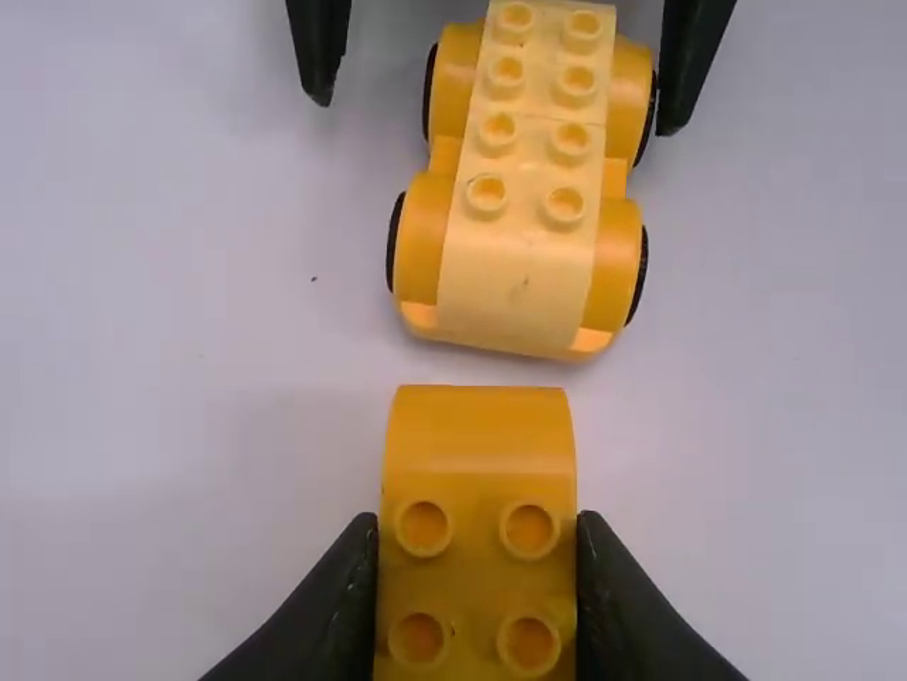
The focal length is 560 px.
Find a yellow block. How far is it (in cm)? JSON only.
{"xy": [476, 525], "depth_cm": 8.6}
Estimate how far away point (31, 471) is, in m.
0.138
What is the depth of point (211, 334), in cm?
14.9
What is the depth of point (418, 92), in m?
0.173
